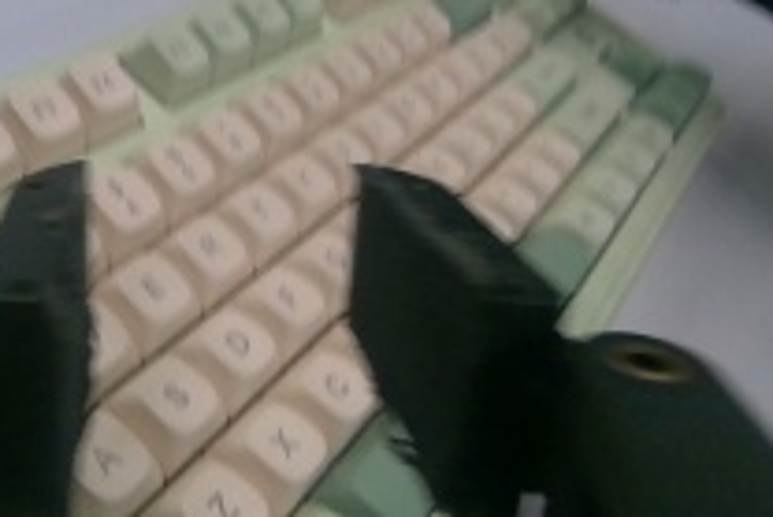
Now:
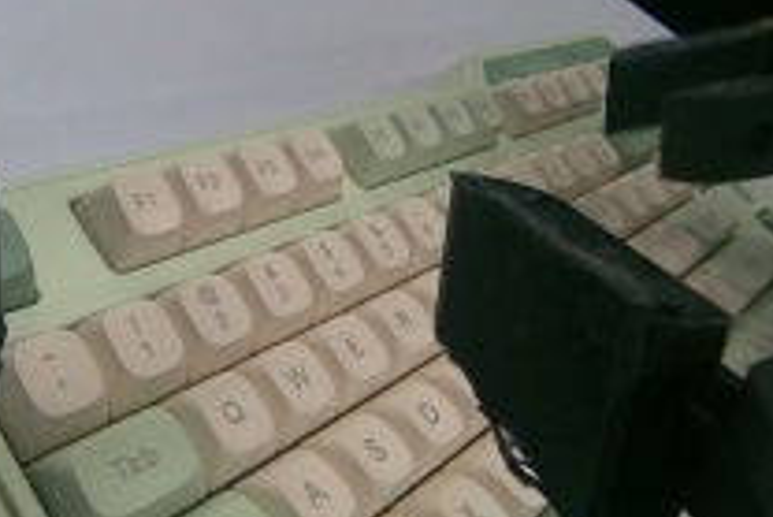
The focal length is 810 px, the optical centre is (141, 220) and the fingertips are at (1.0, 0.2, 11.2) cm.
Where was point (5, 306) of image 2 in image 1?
out of view
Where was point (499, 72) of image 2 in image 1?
out of view
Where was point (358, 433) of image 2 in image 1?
[158, 382]
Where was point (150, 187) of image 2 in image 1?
out of view
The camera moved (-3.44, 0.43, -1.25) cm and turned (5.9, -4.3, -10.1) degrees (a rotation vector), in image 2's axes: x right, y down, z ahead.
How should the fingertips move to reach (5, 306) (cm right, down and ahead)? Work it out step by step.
Same point in image 1: out of view, so can't triangulate
Depth by eye ≈ 14.5 cm
Right of the camera = (x - centre x) * depth / focal length = (5 - 141) * 14.5 / 810 = -2.4 cm
Down from the camera = (y - centre y) * depth / focal length = (306 - 220) * 14.5 / 810 = 1.5 cm
Offset = (right, down, depth) - fingertips = (-2.4, 1.5, 14.5) - (1.0, 0.2, 11.2) = (-3.4, 1.3, 3.3) cm
Would the fingertips close on that exact spot? no
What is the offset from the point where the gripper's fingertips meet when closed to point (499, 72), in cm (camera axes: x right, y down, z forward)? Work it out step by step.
Same point in image 1: out of view, so can't triangulate
Depth by eye ≈ 29.8 cm
Right of the camera = (x - centre x) * depth / focal length = (499 - 141) * 29.8 / 810 = 13.2 cm
Down from the camera = (y - centre y) * depth / focal length = (72 - 220) * 29.8 / 810 = -5.4 cm
Offset = (right, down, depth) - fingertips = (13.2, -5.4, 29.8) - (1.0, 0.2, 11.2) = (12.2, -5.6, 18.6) cm
Would the fingertips close on that exact spot? no
